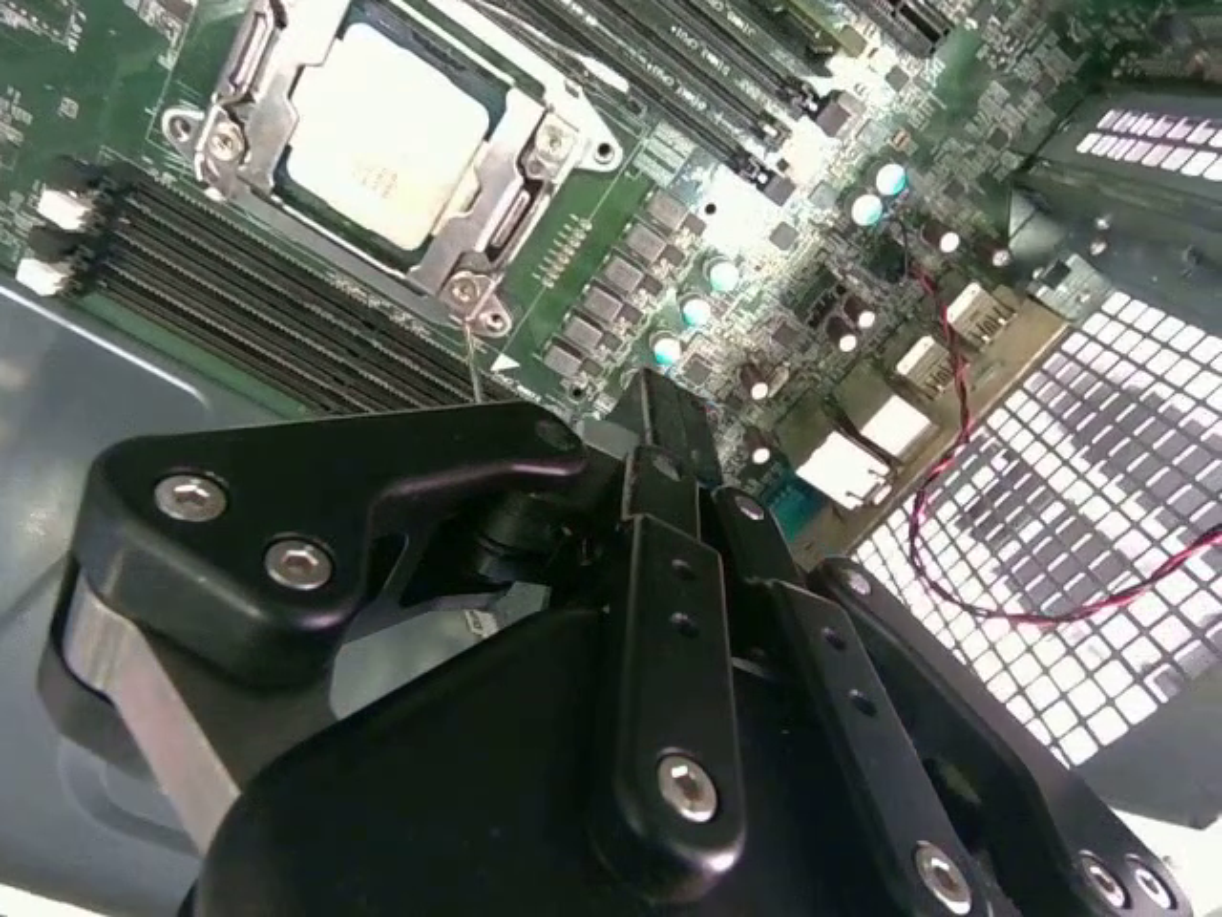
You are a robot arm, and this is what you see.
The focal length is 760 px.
Does a 6 centimetres opening suffice to grasp the cpu across its width? Answer in JSON.
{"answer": true}
How much distance separates the camera from the cpu? In centimeters, please. Answer in JSON.
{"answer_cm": 19.2}
